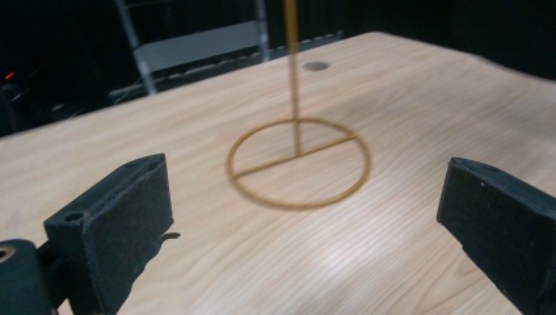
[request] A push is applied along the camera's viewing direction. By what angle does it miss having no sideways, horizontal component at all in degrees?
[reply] 52
